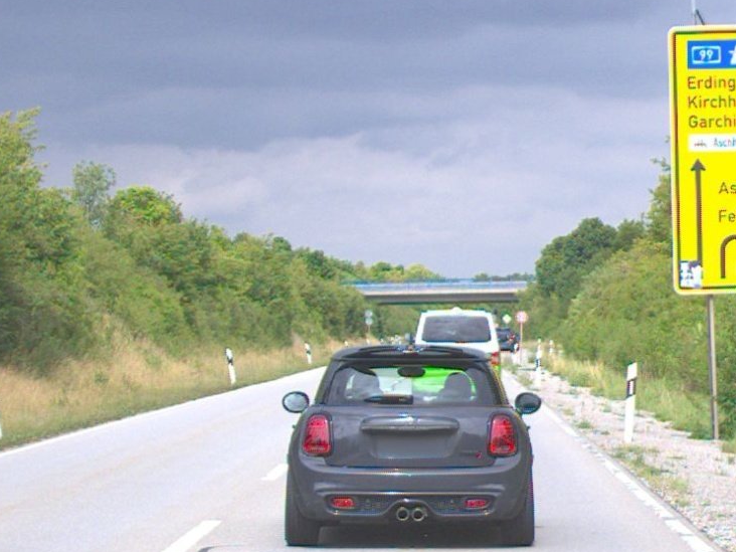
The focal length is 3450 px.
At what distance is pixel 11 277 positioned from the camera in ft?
244

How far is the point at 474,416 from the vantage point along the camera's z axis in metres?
22.7

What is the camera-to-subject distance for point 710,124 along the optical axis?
49.5 meters

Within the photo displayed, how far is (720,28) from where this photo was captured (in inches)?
1945

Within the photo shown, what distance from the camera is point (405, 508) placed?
22.6 metres

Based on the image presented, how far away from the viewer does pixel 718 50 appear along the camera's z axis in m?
49.4

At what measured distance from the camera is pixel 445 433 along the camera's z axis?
2261cm

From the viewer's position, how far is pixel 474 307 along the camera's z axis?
7088 centimetres

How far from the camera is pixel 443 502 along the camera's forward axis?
891 inches
